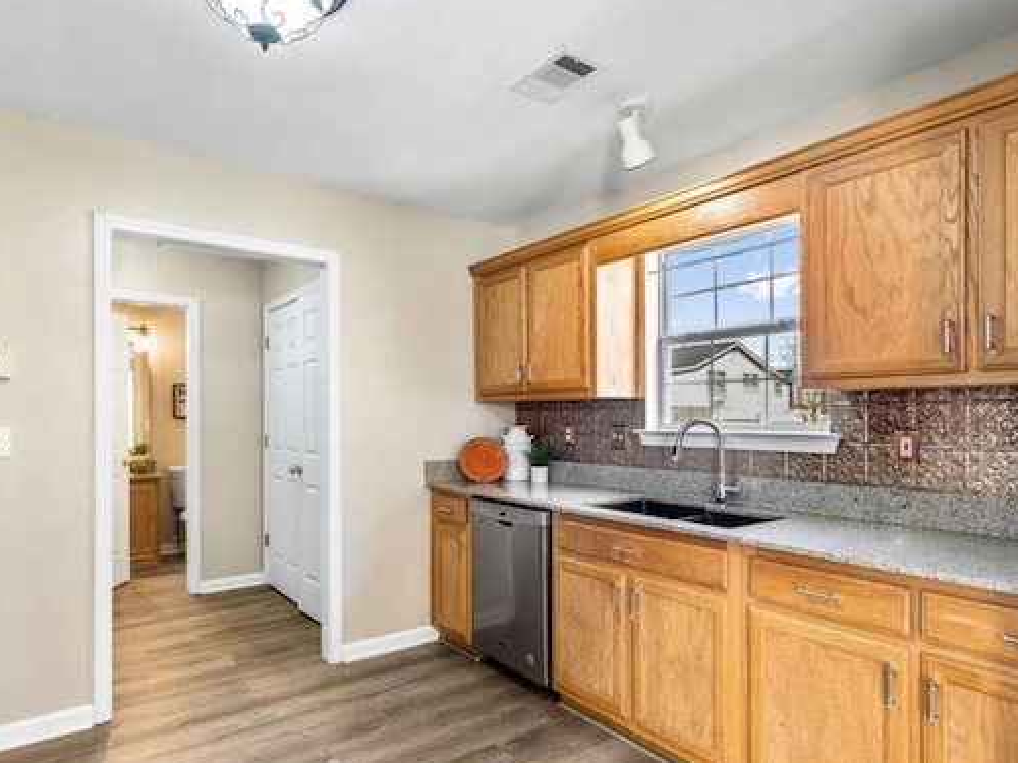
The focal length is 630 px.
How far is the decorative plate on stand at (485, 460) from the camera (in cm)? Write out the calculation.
Endpoints: (456, 460), (507, 460)
Physical size ≈ 30.2 cm
Apparent size = 507 − 456 = 51 px
Distance = focal length × physical size ÷ apparent size = 630 × 30.2 ÷ 51 = 373.1 cm
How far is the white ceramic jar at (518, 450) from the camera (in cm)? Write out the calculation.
Endpoints: (515, 424), (519, 481)
Physical size ≈ 34.1 cm
Apparent size = √((519 − 515)² + (481 − 424)²) = 57 px
Distance = focal length × physical size ÷ apparent size = 630 × 34.1 ÷ 57 = 376.9 cm
